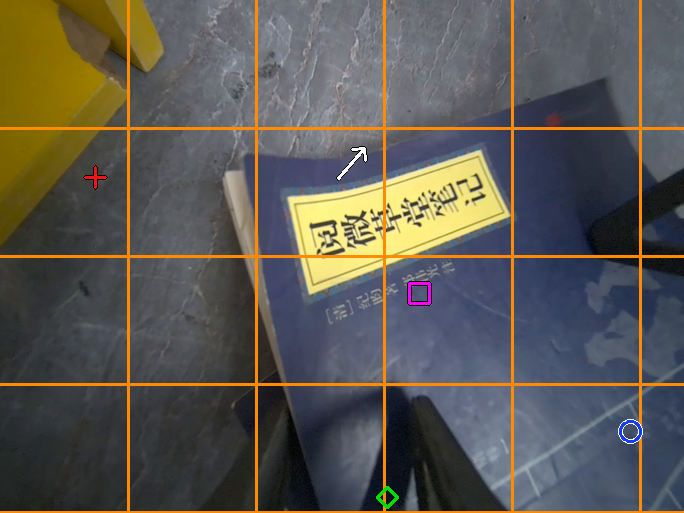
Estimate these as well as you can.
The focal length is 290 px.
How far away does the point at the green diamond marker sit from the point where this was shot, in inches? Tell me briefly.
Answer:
Around 3.4 in.
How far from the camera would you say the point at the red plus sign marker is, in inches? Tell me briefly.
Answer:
4.3 in or so.
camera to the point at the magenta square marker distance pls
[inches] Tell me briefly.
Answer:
Close to 4.1 in.
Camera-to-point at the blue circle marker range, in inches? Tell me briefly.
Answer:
About 4.1 in from the camera.
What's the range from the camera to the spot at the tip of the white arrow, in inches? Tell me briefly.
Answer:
About 5.3 in from the camera.
